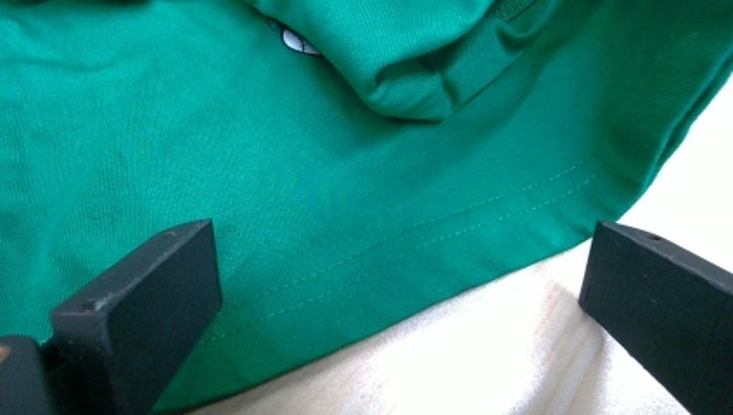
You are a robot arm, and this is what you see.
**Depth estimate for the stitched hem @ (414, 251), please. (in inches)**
3.9

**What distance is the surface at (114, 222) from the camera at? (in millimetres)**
95

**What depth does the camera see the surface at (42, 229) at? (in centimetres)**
9.9

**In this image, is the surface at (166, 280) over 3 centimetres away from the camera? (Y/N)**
Y.

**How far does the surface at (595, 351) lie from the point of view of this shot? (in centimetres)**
9.1

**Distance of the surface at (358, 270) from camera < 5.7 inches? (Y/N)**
Y.

